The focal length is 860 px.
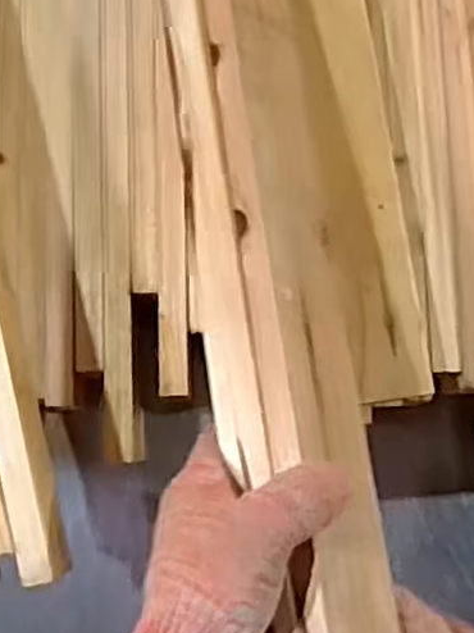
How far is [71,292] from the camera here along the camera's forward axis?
0.561 metres

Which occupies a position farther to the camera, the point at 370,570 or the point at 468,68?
the point at 468,68

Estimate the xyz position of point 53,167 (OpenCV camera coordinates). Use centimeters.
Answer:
(-12.4, -10.0, 57.4)

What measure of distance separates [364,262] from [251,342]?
0.427ft

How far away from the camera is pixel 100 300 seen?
0.560 metres

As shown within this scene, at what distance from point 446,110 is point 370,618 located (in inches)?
12.93

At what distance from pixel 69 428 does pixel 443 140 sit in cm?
31.9

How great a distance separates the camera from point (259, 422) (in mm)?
434

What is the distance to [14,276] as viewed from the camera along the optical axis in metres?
0.558

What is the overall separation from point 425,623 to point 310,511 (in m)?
0.115

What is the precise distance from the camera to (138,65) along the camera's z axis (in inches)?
23.13

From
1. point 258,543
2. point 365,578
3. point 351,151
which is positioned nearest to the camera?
point 258,543

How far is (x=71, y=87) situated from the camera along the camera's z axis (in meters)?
0.585

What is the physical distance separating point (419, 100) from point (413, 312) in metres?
0.146

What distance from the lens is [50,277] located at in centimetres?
56.1

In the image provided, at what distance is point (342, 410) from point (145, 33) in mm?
301

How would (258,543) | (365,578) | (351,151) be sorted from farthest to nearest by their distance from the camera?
(351,151)
(365,578)
(258,543)

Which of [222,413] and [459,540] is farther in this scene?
[459,540]

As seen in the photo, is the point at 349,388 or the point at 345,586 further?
the point at 349,388

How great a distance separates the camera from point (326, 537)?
41.4cm

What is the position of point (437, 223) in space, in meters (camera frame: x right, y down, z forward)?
(0.128, -0.059, 0.569)

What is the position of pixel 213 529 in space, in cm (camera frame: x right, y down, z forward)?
(-1.1, 9.7, 39.1)

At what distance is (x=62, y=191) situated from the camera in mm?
572
